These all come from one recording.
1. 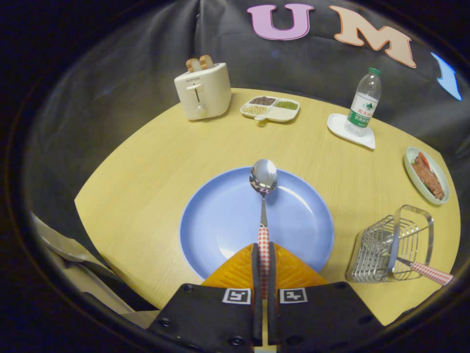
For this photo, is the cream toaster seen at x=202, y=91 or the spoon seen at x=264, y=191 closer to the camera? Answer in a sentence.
In the depth comparison of the cream toaster seen at x=202, y=91 and the spoon seen at x=264, y=191, the closer one is the spoon.

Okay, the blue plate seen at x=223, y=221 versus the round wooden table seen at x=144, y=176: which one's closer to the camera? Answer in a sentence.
Between the blue plate seen at x=223, y=221 and the round wooden table seen at x=144, y=176, the lens is nearest to the blue plate.

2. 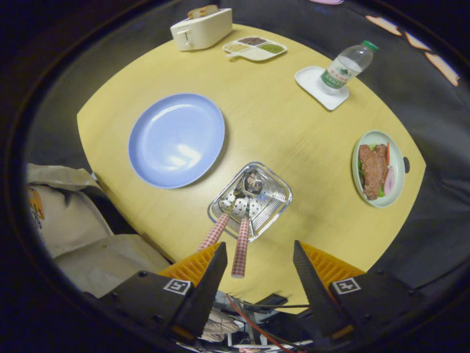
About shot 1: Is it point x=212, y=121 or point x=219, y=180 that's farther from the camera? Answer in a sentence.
In terms of distance to the camera, between point x=212, y=121 and point x=219, y=180 the larger belongs to point x=212, y=121.

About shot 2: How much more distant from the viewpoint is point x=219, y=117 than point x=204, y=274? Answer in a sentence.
The range offset of point x=219, y=117 beyond point x=204, y=274 is 20.3 centimeters.

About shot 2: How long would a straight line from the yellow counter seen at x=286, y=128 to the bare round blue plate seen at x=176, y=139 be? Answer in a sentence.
The distance separating the yellow counter seen at x=286, y=128 and the bare round blue plate seen at x=176, y=139 is roughly 23.2 centimeters.

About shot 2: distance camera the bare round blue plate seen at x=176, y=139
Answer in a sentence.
The depth of the bare round blue plate seen at x=176, y=139 is 31.5 centimeters.

